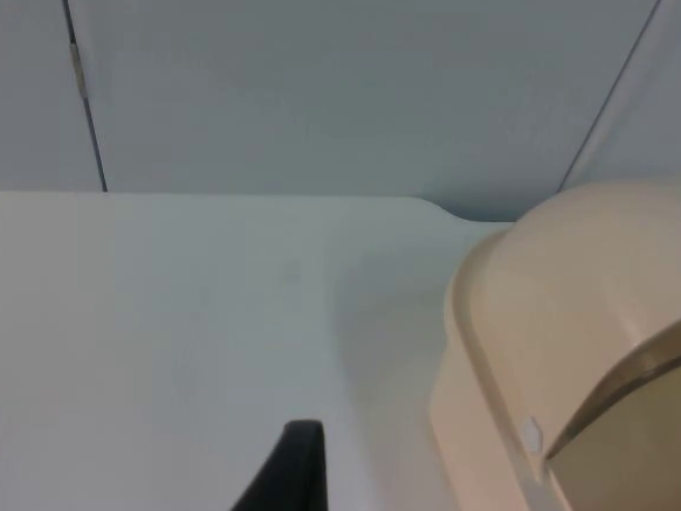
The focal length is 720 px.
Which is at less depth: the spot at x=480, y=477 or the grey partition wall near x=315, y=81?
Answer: the spot at x=480, y=477
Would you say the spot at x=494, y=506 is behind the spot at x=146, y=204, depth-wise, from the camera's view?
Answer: no
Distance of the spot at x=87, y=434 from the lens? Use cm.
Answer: roughly 45.9 cm
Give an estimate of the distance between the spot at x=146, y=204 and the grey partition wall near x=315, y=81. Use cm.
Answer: roughly 17.8 cm
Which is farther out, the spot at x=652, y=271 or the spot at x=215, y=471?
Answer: the spot at x=215, y=471
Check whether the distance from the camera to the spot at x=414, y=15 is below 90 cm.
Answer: yes
